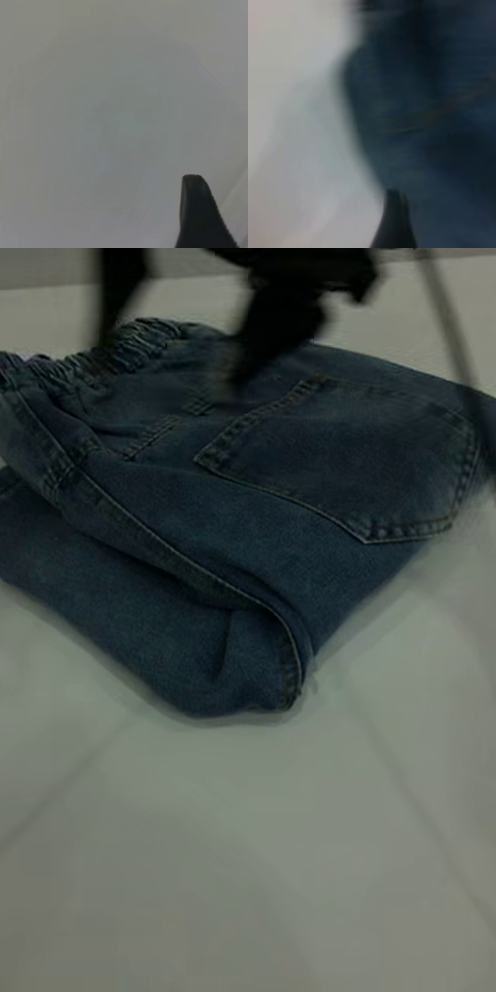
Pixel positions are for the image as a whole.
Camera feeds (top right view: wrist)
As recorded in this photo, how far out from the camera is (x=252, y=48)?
10.82 inches

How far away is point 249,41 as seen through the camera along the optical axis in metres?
0.275

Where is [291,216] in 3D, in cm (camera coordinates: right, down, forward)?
(-7.4, 8.6, 28.8)

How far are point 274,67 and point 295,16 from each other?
0.153ft

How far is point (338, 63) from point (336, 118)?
0.043 m

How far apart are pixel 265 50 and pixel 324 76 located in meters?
0.064

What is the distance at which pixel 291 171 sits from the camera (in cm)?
27.9

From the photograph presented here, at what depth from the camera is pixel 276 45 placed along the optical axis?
0.264m

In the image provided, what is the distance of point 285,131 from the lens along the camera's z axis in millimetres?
275

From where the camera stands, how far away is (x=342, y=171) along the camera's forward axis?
256 mm

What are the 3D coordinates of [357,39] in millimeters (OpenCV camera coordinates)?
(-11, -62, 232)

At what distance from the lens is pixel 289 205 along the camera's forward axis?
0.287 meters

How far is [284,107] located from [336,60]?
0.066 m

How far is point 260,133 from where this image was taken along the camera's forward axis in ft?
0.941

